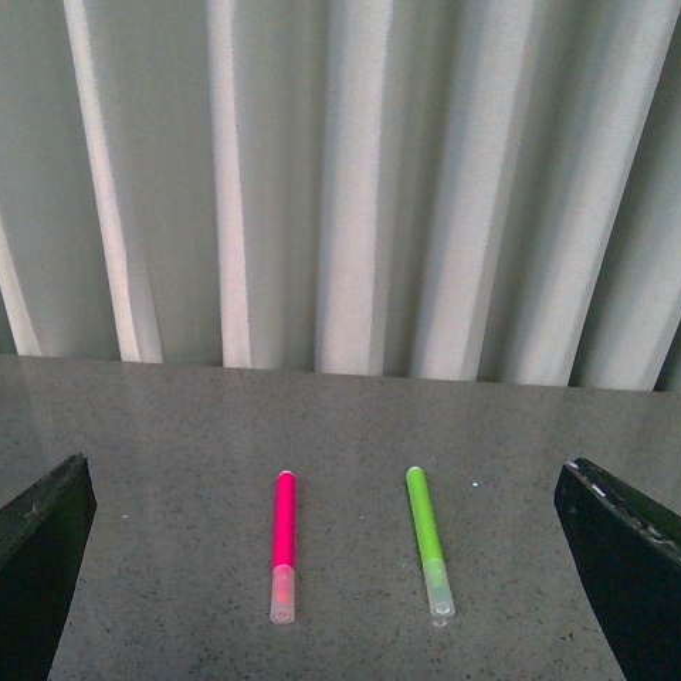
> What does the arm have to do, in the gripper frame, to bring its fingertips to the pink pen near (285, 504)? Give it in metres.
right by 0.005, down by 0.263 and forward by 0.251
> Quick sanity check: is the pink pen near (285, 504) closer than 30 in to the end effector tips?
Yep
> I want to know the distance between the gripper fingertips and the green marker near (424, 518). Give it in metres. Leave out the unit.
0.371
